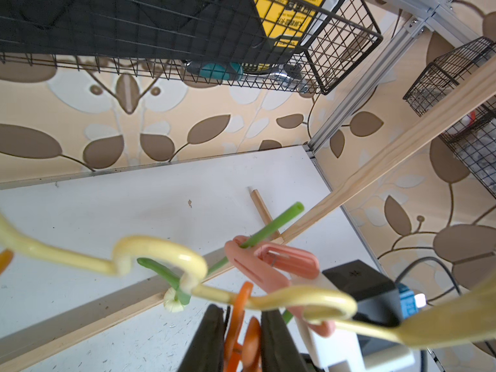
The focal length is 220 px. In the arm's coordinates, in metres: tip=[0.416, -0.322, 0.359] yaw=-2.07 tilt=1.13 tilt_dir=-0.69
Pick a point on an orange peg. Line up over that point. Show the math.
Orange peg: at (247, 342)
Going straight down, the gripper lands at: (166, 346)
Gap right in the image ~ -0.005 m (as if seen from straight overhead; perspective puts the point's pixel right of the landing spot)
Gap up in the image ~ -0.011 m
Image right, in the arm's axes = (cos(yaw), sin(yaw)) = (cos(-2.07), sin(-2.07)) = (-0.479, -0.878)
Image up, in the arm's axes = (-sin(yaw), cos(yaw)) = (0.878, -0.479)
Move = gap right * image right + gap up * image up = -0.005 * (-0.479, -0.878) + (-0.011) * (0.878, -0.479) = (-0.007, 0.010) m
Target = tip + move = (0.416, -0.322) + (-0.007, 0.010) = (0.409, -0.312) m
Length of the move = sqrt((-0.007)**2 + 0.010**2) = 0.012 m
Already lined up (within 0.02 m)? 0.012 < 0.02, so yes
